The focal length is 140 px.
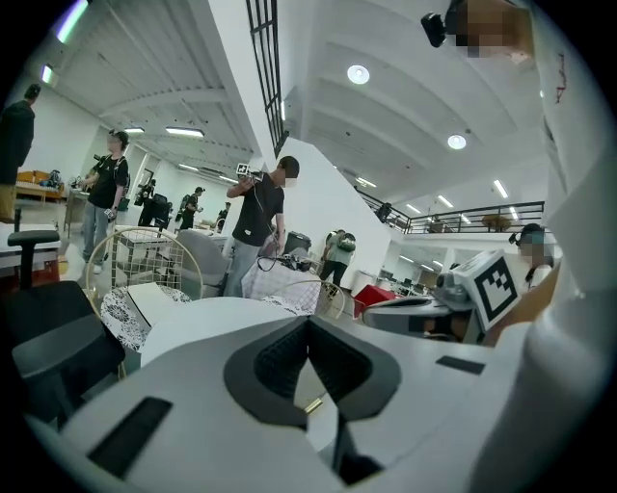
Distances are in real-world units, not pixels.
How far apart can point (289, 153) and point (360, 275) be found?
3778 mm

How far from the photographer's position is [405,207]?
6957 millimetres

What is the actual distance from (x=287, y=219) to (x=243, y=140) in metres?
2.11

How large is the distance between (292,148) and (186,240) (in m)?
3.83

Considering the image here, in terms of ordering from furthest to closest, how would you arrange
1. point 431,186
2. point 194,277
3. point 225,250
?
point 431,186 → point 225,250 → point 194,277

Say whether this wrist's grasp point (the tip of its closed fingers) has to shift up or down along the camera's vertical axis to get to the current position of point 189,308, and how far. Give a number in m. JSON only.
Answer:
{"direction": "down", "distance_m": 0.125}

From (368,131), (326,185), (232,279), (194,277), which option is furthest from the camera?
(368,131)

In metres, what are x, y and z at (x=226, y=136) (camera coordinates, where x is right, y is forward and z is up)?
(-1.875, 2.598, 2.517)

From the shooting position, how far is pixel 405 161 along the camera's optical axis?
196.46 inches

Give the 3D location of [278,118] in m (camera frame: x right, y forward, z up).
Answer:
(-0.733, 2.848, 3.112)

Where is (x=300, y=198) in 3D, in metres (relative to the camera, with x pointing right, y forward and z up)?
(-0.195, 3.493, 1.170)

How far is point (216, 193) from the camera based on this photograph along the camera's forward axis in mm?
5311

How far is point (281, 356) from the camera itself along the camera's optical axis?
0.07 meters

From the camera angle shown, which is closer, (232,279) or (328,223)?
(232,279)

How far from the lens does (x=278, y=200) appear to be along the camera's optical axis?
135.8cm

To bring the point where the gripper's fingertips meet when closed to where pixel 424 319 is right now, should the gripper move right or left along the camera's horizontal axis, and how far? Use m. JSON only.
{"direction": "right", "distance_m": 0.122}

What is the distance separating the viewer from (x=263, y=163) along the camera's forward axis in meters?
2.94

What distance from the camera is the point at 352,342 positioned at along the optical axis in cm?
6.5

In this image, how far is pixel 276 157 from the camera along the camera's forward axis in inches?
142.27

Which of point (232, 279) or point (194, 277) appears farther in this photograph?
point (232, 279)

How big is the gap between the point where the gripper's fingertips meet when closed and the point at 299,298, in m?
1.17

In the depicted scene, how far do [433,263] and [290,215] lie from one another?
7.27 meters

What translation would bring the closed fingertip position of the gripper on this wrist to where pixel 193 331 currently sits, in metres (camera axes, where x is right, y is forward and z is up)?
(-0.283, 0.155, -0.153)

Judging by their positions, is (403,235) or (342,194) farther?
(403,235)

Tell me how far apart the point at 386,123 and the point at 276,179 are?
551.6cm

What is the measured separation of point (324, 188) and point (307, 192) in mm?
482

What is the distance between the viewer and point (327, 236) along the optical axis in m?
3.64
